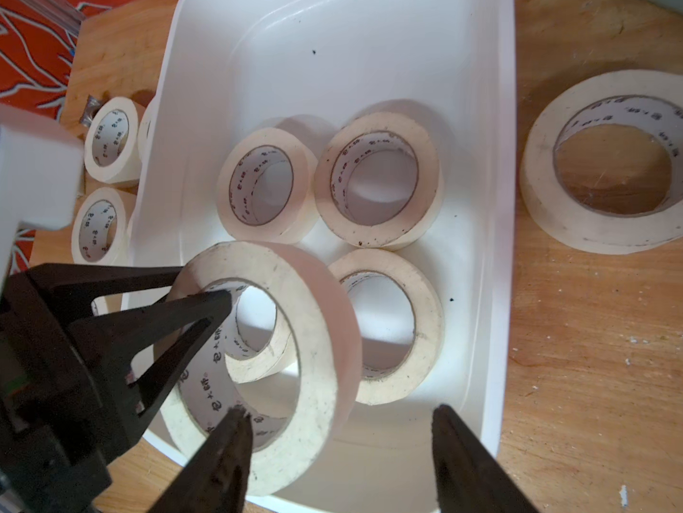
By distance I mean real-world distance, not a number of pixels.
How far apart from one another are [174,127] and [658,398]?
484 millimetres

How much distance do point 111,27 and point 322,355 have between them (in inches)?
28.97

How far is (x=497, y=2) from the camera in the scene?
8.13 inches

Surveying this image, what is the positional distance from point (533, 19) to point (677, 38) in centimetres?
10.3

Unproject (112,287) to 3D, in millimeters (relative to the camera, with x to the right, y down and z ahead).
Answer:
(-115, 14, 161)

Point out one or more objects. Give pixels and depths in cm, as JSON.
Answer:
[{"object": "storage box", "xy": [337, 35], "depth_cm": 36.1}, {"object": "lone roll", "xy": [634, 160], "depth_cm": 24.3}]

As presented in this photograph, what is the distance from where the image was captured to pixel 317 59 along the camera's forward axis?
0.37 metres

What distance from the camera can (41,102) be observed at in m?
0.60

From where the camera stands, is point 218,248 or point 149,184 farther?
point 149,184

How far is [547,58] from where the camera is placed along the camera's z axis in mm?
273

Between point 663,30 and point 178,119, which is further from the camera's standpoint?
point 178,119

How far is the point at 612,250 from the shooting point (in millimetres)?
227

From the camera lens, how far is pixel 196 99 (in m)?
0.39

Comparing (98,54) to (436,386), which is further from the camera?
(98,54)

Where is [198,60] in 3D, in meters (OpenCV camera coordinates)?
(-0.176, -0.225, 0.384)

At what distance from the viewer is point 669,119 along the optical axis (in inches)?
8.58

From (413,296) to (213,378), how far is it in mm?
153

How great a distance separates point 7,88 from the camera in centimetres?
55.4
